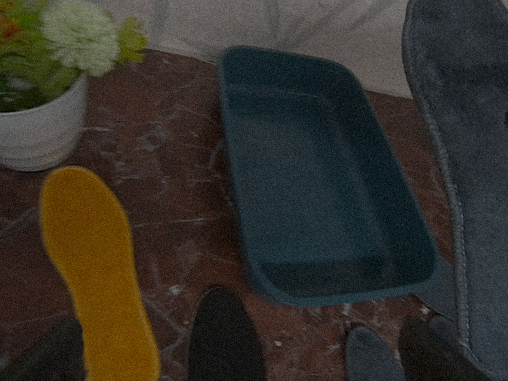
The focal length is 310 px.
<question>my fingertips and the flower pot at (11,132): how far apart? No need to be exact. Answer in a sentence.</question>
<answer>I estimate 28cm.</answer>
